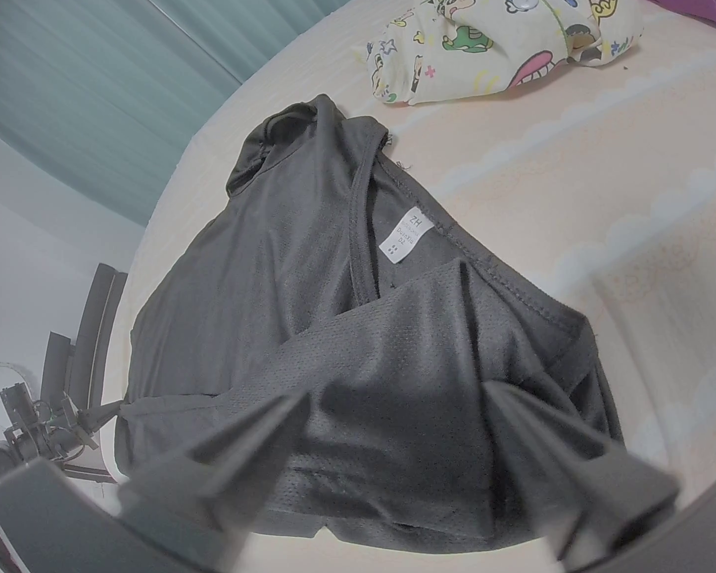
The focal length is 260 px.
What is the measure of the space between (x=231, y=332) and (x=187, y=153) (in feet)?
3.946

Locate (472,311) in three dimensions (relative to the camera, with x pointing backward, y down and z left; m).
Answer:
(-0.119, 0.013, -0.056)

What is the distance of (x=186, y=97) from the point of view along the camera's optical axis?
3.819ft

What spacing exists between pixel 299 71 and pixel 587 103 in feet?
1.795

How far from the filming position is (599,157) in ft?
0.284

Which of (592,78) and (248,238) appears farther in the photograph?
(248,238)

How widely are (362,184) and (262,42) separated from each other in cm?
152.8

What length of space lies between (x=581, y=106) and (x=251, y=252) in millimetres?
268

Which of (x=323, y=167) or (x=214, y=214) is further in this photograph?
(x=214, y=214)

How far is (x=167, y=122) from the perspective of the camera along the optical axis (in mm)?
1280

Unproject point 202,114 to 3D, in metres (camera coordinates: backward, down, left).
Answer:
(-1.290, -1.042, 1.019)

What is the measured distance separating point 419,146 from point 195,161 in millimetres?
785

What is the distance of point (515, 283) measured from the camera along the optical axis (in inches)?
3.88

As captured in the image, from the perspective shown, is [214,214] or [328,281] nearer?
[328,281]

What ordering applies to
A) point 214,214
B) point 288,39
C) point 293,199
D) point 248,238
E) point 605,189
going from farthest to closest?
point 288,39 > point 214,214 > point 248,238 > point 293,199 > point 605,189

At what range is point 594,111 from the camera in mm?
91

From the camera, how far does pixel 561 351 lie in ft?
0.261

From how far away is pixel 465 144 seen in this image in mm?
137

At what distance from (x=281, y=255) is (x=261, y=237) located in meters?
0.044

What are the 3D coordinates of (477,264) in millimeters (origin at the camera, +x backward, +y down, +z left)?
(-112, -10, -56)

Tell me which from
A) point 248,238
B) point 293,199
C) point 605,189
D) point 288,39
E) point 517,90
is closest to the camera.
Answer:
point 605,189

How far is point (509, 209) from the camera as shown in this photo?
11.1 centimetres

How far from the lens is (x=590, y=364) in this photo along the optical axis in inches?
2.80
